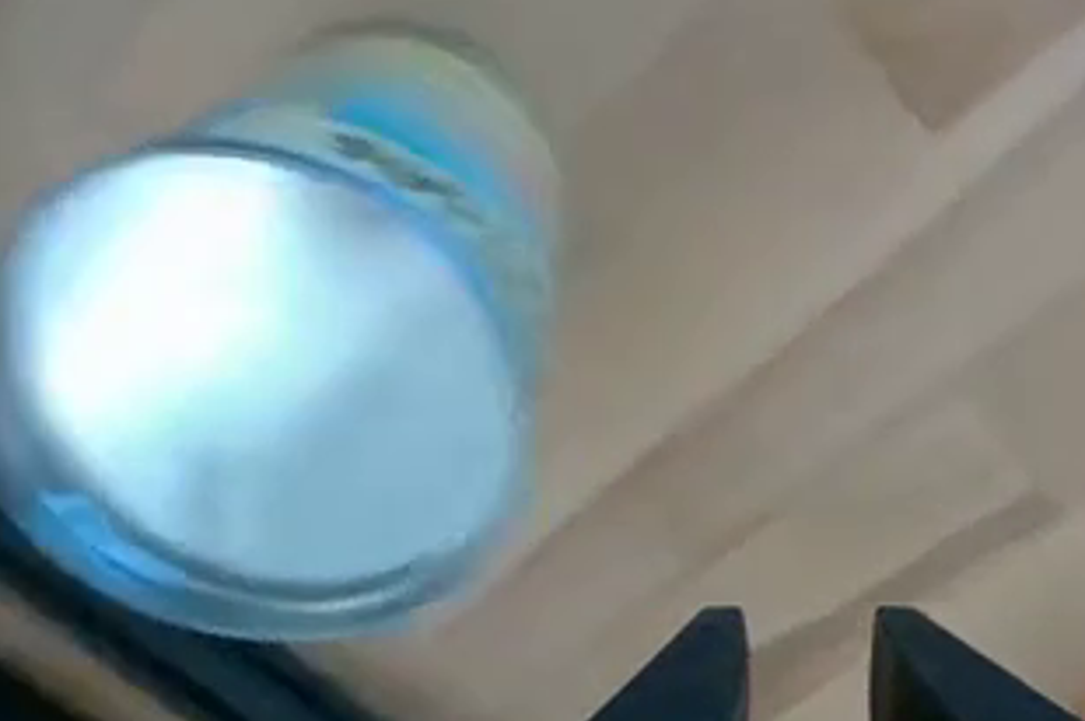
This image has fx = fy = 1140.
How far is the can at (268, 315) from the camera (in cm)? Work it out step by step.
Real span ≈ 6.5 cm
Edge pixels: (169, 138), (427, 599)
Span in pixels = √((427 − 169)² + (599 − 138)²) = 528 px
Distance = focal length × real span / span in pixels = 1140 × 6.5 / 528 = 14.0 cm
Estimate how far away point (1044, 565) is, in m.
0.274
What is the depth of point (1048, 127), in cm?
22.3
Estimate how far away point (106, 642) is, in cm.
25.4
